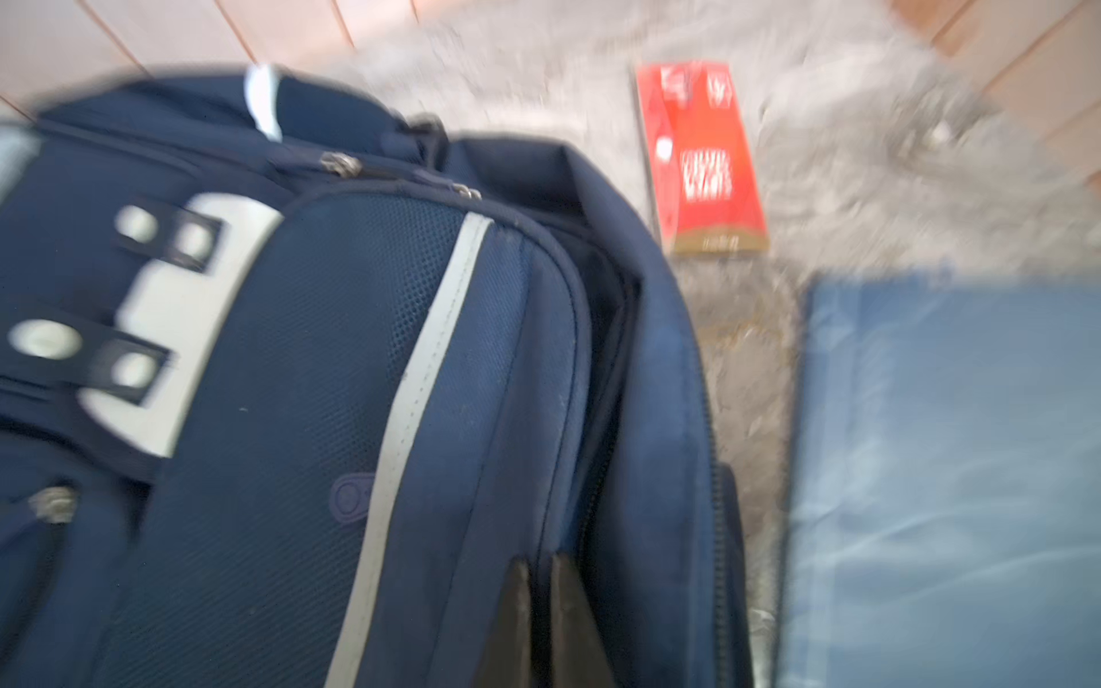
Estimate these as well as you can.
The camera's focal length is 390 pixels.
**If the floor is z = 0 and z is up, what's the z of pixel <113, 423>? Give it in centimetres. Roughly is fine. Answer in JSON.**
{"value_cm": 7}

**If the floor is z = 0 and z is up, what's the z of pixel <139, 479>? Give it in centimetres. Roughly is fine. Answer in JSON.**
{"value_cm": 7}

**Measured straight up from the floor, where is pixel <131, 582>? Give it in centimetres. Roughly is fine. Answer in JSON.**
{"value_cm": 8}

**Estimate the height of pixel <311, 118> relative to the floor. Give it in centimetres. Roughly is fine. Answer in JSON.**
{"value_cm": 6}

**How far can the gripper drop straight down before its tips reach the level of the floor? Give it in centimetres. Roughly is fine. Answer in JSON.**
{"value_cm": 13}

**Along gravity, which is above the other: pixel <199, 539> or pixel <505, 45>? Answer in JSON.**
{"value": "pixel <199, 539>"}

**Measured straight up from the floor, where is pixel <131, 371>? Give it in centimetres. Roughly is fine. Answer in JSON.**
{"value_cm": 7}

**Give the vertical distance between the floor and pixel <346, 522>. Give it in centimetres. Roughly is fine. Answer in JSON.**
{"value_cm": 10}

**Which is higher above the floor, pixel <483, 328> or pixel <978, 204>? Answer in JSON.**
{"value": "pixel <483, 328>"}

